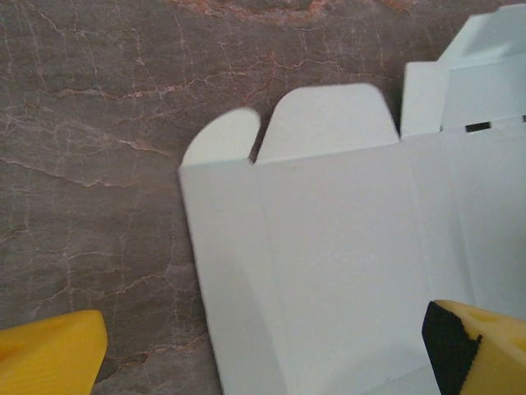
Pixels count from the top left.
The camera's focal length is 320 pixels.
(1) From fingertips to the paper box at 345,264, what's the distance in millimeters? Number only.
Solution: 108
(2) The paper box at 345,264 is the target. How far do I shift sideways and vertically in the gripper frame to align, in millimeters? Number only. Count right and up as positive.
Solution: 48, -45
